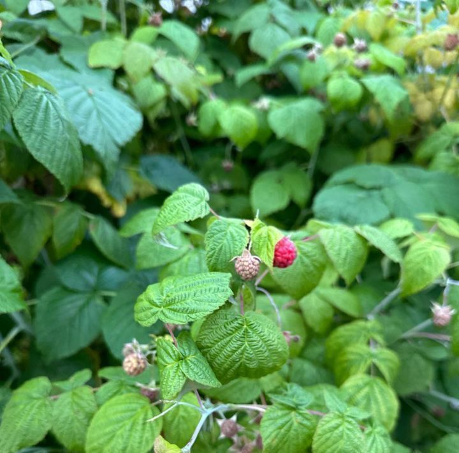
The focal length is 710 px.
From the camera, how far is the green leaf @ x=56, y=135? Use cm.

around 44.0cm

